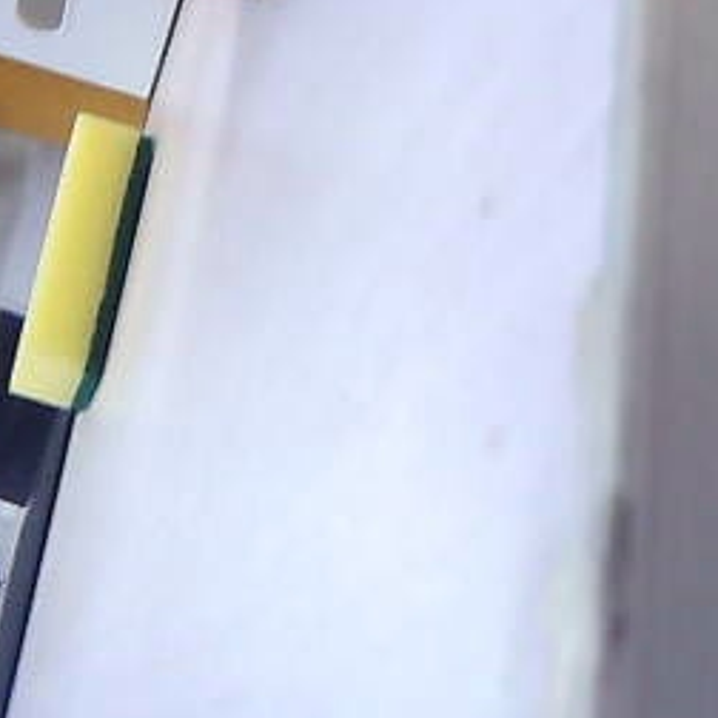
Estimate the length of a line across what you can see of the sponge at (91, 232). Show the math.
Physical span: about 11.3 cm
Endpoints: (49, 402), (119, 123)
Apparent span = sqrt((119 - 49)^2 + (402 - 123)^2) = 288 px
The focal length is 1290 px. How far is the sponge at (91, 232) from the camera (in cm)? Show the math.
Distance = focal length * physical span / apparent span = 1290 * 11.3 / 288 = 50.6 cm
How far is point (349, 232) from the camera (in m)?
0.14
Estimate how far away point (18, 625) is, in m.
0.65
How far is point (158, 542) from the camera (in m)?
0.23
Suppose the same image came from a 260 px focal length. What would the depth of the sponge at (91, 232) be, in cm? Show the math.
Distance = focal length * physical span / apparent span = 260 * 11.3 / 288 = 10.2 cm
